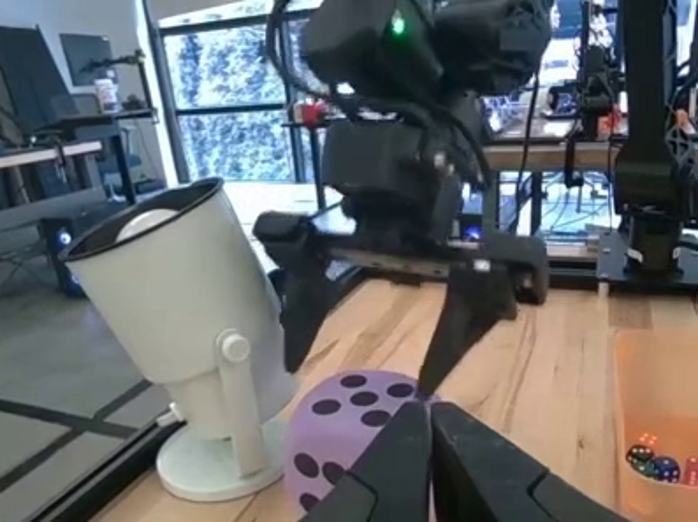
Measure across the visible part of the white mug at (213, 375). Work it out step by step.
Real size ≈ 21.2 cm
Endpoints: (138, 204), (262, 487)
Size in pixels = sqrt((262 - 138)^2 + (487 - 204)^2) = 309 px
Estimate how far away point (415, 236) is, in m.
0.332
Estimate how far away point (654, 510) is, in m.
0.283
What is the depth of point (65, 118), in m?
3.513
